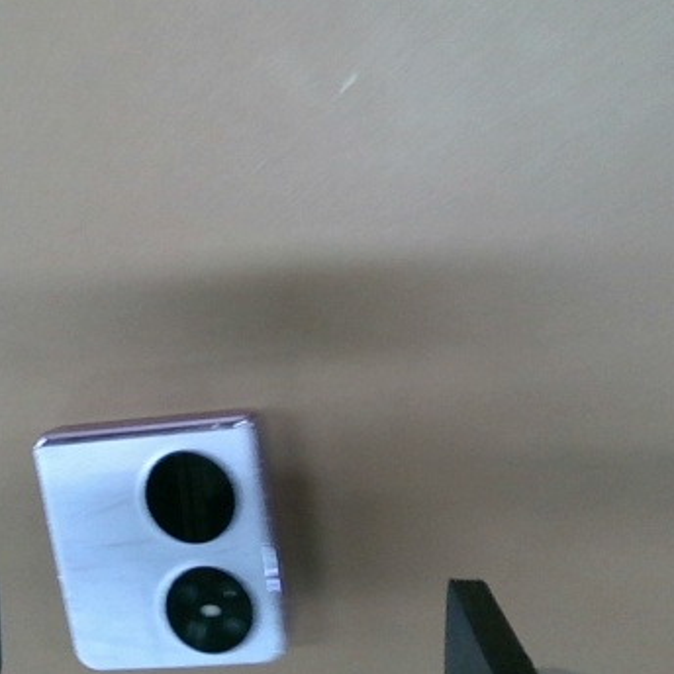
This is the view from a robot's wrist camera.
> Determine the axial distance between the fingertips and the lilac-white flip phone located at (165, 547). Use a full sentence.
In the gripper's forward direction, the gap from the tips to the lilac-white flip phone located at (165, 547) measures 3.3 inches.
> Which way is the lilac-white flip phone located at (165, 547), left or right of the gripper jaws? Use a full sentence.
To grasp the lilac-white flip phone located at (165, 547), the jaws have to slide left.
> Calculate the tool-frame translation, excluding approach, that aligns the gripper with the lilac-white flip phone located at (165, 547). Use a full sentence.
Move the gripper 1.0 inches to the left and 0.9 inches down.
